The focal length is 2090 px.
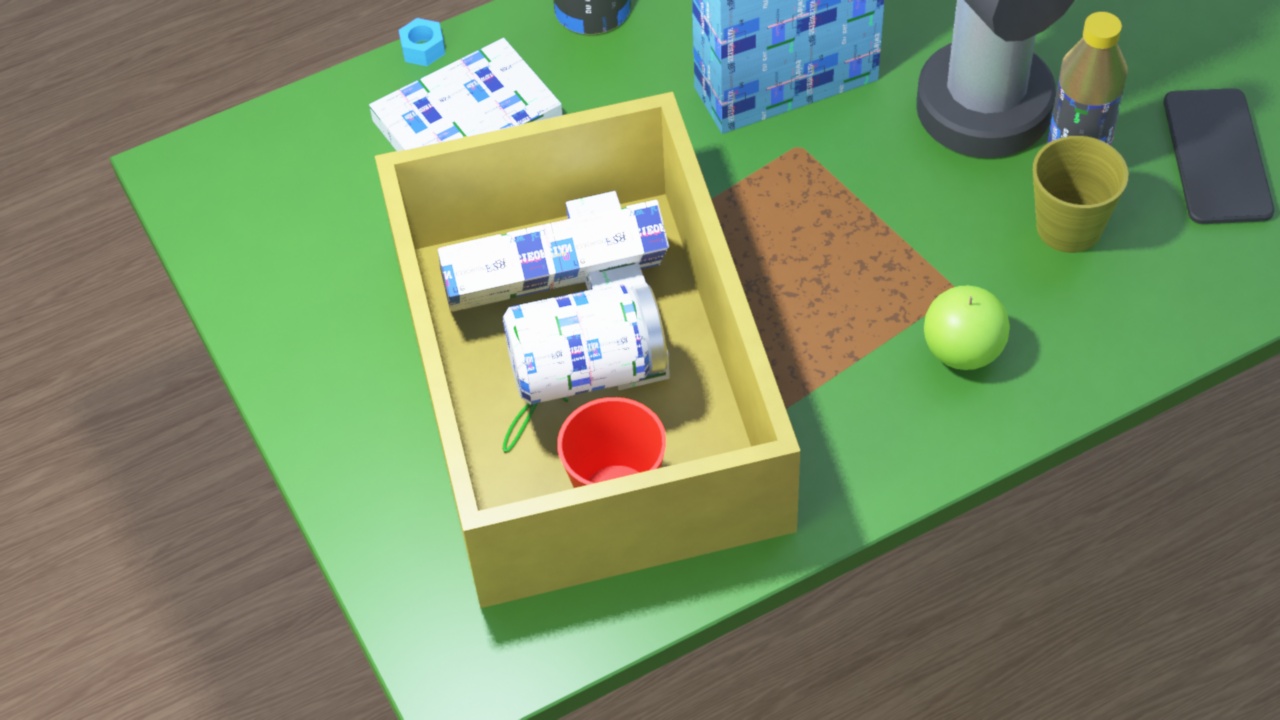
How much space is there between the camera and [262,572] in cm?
262.3

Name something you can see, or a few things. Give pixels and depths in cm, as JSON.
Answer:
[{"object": "box", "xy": [551, 255], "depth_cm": 174.0}]

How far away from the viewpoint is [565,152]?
5.908ft

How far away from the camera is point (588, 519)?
1.581 m

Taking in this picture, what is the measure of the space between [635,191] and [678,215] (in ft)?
0.189

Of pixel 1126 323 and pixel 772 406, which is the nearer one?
pixel 772 406

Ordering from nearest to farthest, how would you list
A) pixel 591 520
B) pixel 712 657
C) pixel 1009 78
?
pixel 591 520 → pixel 1009 78 → pixel 712 657

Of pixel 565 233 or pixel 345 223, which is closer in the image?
pixel 565 233

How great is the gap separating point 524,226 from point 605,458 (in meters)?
0.268

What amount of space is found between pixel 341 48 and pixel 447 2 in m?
0.179

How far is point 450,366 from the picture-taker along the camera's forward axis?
1780mm

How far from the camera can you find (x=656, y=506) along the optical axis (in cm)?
159.0

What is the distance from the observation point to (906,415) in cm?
173.6

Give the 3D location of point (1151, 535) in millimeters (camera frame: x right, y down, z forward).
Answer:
(637, 219, 2603)

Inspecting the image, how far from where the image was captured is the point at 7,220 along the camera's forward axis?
2.973 metres

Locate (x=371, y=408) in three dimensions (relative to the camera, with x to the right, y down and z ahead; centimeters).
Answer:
(-22.6, 4.1, 176.1)

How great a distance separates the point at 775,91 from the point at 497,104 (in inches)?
10.06

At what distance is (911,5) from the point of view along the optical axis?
2.007m
